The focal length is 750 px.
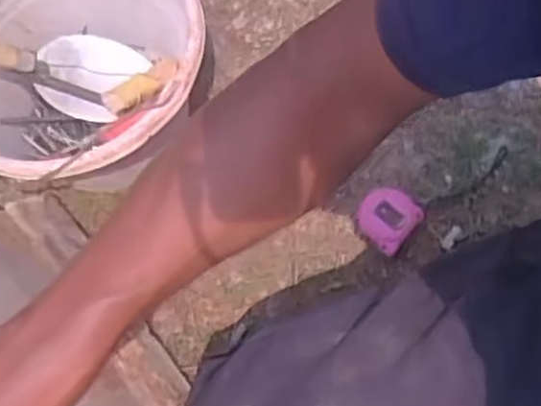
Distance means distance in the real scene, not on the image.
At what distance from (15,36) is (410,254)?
20.84 inches

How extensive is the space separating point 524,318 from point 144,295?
26.0 centimetres

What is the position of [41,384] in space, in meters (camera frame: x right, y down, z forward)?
(-0.111, 0.088, 0.377)

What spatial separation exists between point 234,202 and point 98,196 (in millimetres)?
541

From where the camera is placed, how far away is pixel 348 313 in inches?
23.62

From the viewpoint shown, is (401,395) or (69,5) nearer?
(401,395)

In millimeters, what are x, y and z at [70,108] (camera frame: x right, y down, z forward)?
(-231, -110, 882)

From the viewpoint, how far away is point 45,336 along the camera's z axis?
380mm

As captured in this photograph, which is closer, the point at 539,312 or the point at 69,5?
the point at 539,312

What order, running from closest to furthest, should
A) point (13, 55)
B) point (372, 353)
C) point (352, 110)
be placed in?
point (352, 110)
point (372, 353)
point (13, 55)

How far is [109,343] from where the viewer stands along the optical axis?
1.261 feet

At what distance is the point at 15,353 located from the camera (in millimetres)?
382

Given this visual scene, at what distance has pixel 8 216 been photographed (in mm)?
835

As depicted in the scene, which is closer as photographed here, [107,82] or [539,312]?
[539,312]

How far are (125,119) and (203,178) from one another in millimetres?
506

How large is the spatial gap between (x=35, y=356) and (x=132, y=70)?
1.853 feet

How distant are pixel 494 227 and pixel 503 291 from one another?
0.353 metres

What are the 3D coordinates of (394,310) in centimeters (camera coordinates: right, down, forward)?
(9.5, 8.2, 56.8)

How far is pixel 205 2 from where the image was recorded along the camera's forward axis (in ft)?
3.181

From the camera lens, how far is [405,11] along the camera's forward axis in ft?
1.121

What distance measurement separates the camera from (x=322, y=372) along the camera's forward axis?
56.4cm

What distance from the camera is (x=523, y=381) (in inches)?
19.37

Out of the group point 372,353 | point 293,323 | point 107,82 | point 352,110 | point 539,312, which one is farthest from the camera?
point 107,82
